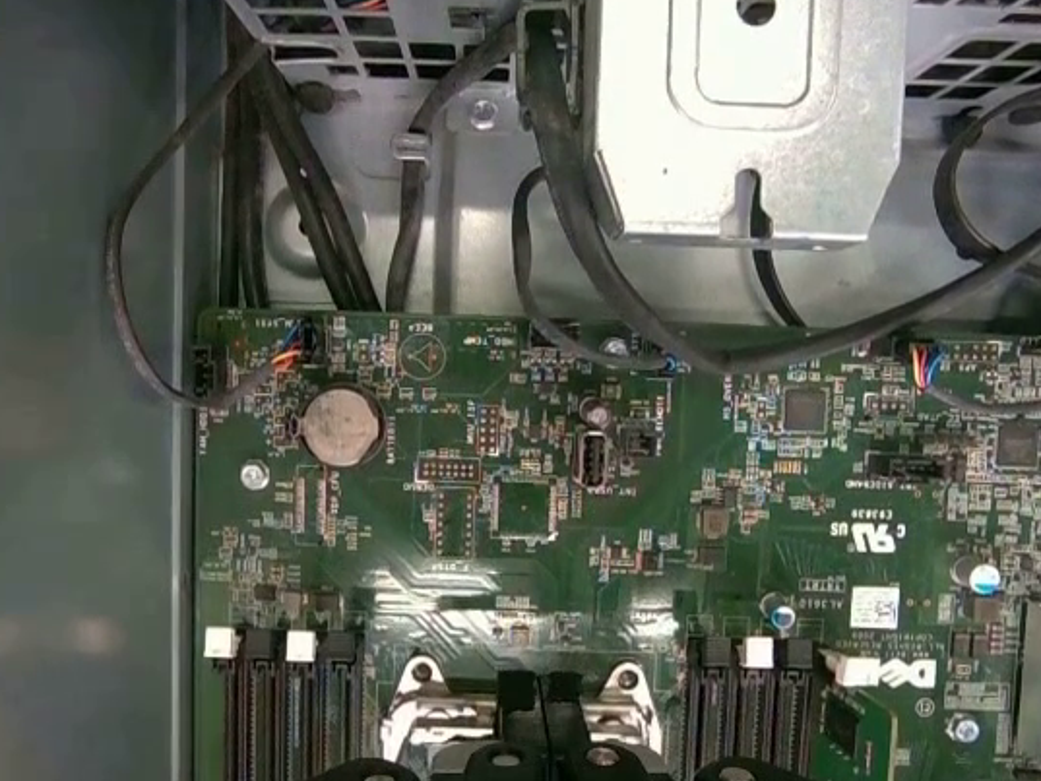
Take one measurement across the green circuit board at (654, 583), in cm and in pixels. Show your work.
Real size ≈ 22.7 cm
Endpoints: (197, 564), (1032, 599)
Size in the image = √((1032 - 197)² + (599 - 564)²) = 836 px
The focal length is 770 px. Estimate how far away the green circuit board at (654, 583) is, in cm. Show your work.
Distance from the camera = focal length · real size / size in the image = 770 · 22.7 / 836 = 20.9 cm
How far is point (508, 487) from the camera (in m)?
0.21
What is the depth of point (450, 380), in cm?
20.4
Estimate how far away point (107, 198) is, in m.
0.16
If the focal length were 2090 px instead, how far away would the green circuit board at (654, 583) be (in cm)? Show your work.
Distance from the camera = focal length · real size / size in the image = 2090 · 22.7 / 836 = 56.8 cm
